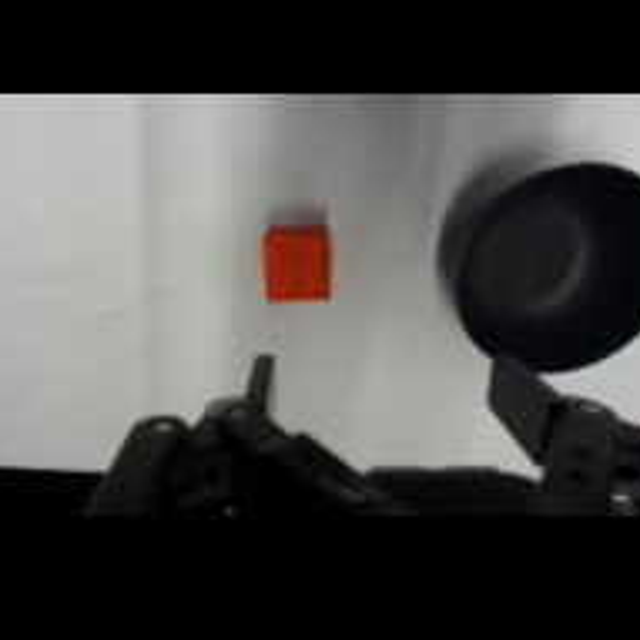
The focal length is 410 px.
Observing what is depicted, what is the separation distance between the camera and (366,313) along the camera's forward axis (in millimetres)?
401

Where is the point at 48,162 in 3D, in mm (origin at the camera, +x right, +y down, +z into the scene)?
(-236, -137, 344)

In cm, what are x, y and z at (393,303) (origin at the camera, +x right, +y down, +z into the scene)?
(7.2, -1.7, 39.7)

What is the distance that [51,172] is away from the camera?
34.8 centimetres

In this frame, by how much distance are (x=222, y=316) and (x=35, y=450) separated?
0.274 metres

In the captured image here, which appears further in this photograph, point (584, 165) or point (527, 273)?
point (527, 273)

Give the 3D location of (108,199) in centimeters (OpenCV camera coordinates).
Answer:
(-18.9, -10.8, 35.7)

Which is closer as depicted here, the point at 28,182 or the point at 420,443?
the point at 28,182

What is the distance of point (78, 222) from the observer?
0.363 m

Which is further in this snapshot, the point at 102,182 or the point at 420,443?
the point at 420,443

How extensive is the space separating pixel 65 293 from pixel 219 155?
201 mm

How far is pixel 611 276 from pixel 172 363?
424 millimetres

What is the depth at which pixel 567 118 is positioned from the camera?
34.2 cm

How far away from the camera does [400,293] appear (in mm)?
394

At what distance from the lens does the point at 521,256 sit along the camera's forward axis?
1.236 feet

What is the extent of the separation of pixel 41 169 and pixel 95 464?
317 millimetres

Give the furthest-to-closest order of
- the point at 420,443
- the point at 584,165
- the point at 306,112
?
the point at 420,443, the point at 306,112, the point at 584,165

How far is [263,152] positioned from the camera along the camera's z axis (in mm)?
346

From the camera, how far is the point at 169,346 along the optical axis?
40.9 centimetres

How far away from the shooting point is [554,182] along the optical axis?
1.093 ft

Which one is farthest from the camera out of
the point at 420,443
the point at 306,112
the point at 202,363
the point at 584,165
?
the point at 420,443

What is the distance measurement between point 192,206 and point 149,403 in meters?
0.217

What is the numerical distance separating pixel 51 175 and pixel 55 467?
1.058 feet
